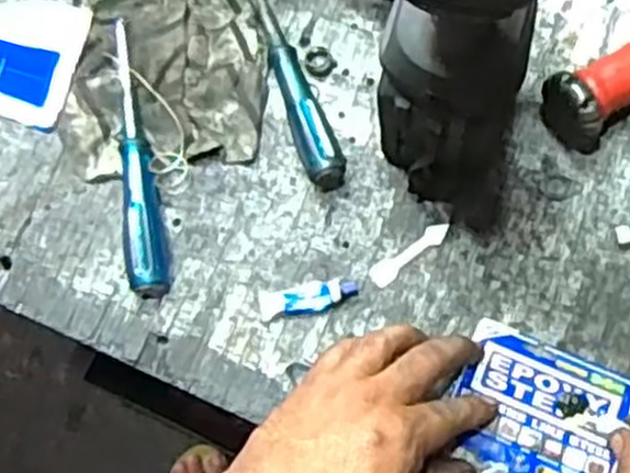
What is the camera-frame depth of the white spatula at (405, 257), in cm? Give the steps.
Opposite edges: (372, 283), (448, 223)
Actual size parallel to the image plane ≈ 6.4 cm
Size in the image = sqrt((448 - 372)^2 + (283 - 223)^2) = 97 px
Focal length ≈ 850 px
Depth = focal length * actual size / size in the image = 850 * 6.4 / 97 = 56.1 cm
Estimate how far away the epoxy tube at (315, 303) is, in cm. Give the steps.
Opposite edges: (259, 305), (358, 292)
Actual size parallel to the image plane ≈ 6.6 cm
Size in the image = sqrt((358 - 259)^2 + (305 - 292)^2) = 100 px
Depth = focal length * actual size / size in the image = 850 * 6.6 / 100 = 56.1 cm
